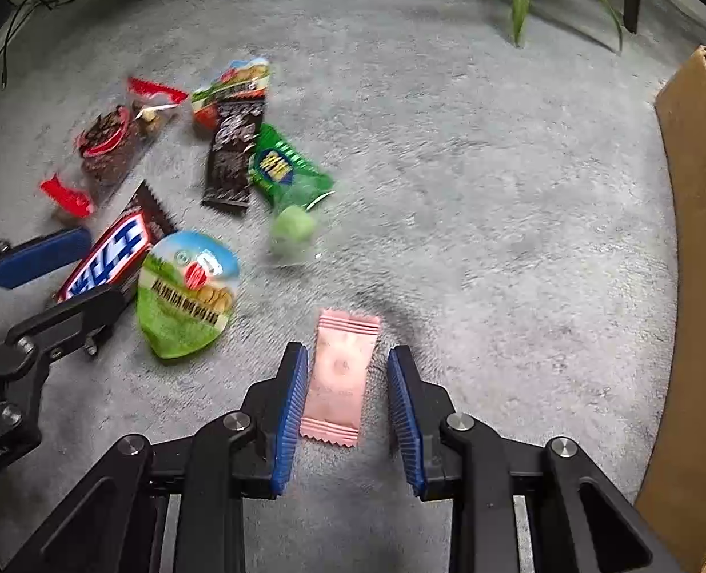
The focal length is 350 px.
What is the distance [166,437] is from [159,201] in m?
0.111

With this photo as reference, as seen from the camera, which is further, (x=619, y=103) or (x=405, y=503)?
(x=619, y=103)

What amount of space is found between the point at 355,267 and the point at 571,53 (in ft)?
0.617

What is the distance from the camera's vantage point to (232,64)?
14.3cm

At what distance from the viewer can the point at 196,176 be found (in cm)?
15.1

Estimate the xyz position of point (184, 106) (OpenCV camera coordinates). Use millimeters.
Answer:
(-93, -98, 160)

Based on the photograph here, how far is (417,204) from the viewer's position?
0.139 metres

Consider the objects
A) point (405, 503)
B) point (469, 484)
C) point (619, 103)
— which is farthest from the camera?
point (619, 103)

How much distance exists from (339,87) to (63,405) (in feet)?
0.739

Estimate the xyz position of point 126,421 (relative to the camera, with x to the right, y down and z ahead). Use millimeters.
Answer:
(-106, 66, 133)

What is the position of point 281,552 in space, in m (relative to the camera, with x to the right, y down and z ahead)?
(-0.029, 0.115, 0.118)

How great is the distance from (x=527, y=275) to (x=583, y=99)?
11.3cm

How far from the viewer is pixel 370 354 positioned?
128 mm

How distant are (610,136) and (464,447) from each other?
0.171 meters

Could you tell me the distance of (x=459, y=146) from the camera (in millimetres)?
142

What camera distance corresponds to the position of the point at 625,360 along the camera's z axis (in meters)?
0.120

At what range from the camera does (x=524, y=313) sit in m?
0.128

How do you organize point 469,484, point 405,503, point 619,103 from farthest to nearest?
point 619,103 > point 405,503 > point 469,484

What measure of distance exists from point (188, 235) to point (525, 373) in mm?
141

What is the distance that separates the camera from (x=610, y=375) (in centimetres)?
11.9

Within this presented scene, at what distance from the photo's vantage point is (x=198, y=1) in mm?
181

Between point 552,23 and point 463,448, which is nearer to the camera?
point 463,448
